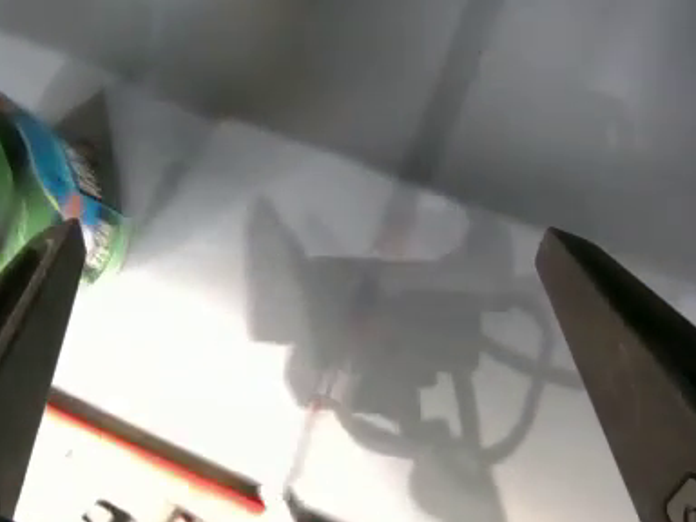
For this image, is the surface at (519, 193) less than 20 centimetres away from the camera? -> Nope
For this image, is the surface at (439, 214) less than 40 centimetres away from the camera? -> Yep
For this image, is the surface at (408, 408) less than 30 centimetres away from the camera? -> Yep
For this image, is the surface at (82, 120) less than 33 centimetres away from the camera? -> Yep
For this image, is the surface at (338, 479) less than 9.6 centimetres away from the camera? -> Nope
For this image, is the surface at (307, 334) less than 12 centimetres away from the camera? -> Nope
